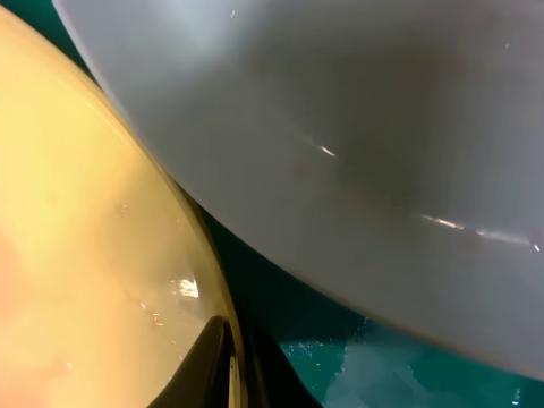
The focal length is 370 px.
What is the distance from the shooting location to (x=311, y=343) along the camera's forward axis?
9.8 cm

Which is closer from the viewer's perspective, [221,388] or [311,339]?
[221,388]

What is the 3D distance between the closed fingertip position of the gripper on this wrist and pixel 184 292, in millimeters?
18

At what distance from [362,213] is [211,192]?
0.04 m

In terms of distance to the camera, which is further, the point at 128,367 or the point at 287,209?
the point at 128,367

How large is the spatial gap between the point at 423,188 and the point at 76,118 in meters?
0.08

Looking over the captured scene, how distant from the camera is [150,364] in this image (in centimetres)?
10.5

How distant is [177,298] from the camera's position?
0.10m

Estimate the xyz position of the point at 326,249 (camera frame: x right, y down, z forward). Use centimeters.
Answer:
(1.2, 1.0, 8.6)

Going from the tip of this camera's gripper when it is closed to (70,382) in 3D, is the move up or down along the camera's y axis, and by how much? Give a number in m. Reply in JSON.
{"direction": "down", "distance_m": 0.023}

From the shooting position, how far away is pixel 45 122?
0.292 ft

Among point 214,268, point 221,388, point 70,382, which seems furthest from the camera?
point 70,382

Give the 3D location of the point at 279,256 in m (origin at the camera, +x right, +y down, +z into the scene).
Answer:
(0.001, 0.012, 0.086)

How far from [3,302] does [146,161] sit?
73mm

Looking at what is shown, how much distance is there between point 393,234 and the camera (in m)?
0.09

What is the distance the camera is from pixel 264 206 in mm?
86

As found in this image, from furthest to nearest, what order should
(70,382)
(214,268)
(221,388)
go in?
1. (70,382)
2. (214,268)
3. (221,388)

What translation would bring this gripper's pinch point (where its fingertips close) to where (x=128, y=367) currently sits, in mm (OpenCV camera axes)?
(-34, 15, 12)

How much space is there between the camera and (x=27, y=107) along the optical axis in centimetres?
8.8

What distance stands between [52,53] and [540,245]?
11.5cm

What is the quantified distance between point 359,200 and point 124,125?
2.31 inches

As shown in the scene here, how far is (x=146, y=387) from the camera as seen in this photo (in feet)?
0.35

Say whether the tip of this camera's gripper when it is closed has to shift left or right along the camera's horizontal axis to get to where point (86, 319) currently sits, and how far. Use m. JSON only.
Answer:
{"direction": "left", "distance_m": 0.046}

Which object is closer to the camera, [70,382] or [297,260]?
[297,260]

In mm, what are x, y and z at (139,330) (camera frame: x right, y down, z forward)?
(-38, 36, 102)

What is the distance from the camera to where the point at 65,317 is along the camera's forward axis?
10.6cm

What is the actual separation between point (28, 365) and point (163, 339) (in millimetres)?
54
